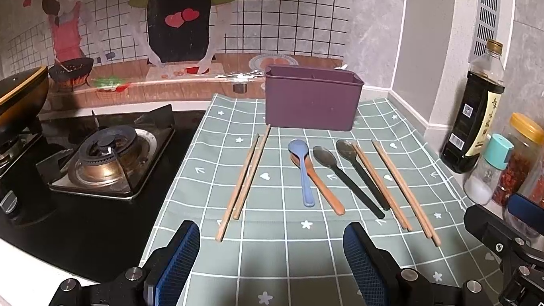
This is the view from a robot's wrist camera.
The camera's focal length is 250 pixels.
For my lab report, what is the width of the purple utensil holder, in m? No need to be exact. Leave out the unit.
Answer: 0.18
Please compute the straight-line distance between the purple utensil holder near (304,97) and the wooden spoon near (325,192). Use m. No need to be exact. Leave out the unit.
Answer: 0.20
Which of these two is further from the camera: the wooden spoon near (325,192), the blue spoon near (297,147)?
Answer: blue spoon
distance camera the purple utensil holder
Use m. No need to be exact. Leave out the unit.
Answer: 0.44
